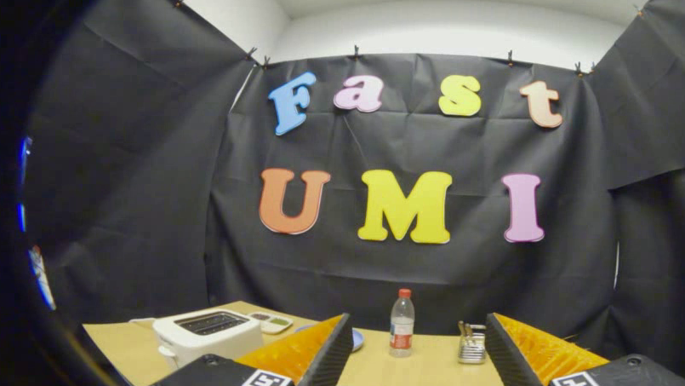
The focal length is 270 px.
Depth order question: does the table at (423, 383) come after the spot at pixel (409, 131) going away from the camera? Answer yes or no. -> no
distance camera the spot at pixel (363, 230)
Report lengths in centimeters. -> 107
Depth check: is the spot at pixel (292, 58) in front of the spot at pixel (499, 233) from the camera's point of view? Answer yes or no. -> no
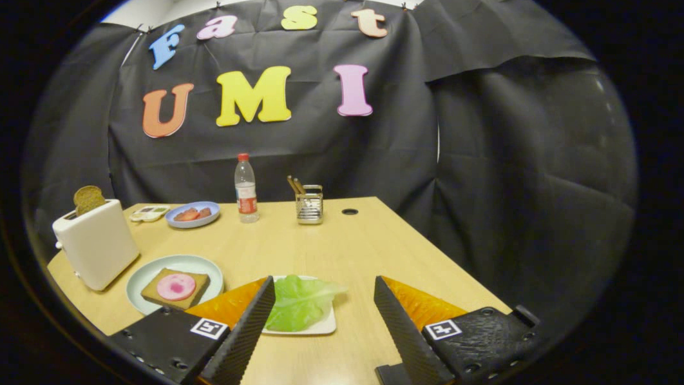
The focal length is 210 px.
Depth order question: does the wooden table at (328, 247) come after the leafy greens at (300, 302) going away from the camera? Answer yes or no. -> yes
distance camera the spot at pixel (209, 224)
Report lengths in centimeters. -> 55
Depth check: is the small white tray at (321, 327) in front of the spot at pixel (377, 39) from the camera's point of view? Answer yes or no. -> yes
